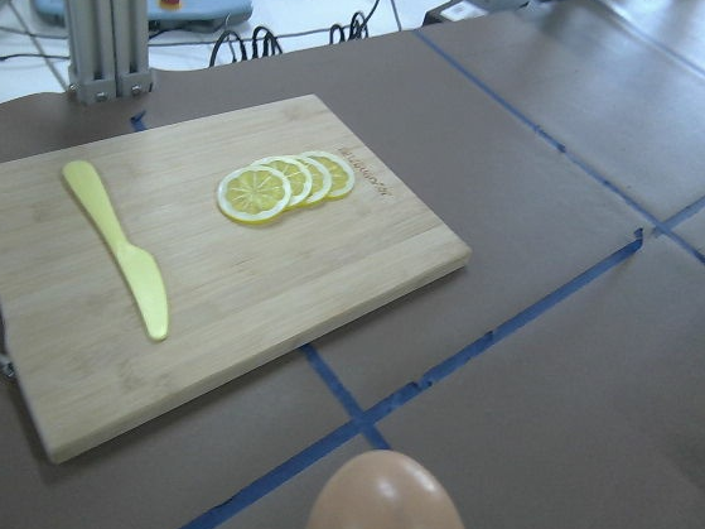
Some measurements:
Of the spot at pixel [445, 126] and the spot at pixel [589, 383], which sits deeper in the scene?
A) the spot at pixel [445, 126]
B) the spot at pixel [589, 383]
A)
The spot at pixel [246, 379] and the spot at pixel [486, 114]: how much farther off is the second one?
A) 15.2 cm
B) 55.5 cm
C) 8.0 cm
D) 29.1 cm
D)
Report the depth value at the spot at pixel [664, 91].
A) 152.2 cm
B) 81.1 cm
B)
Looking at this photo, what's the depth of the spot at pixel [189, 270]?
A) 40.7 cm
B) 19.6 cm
A)
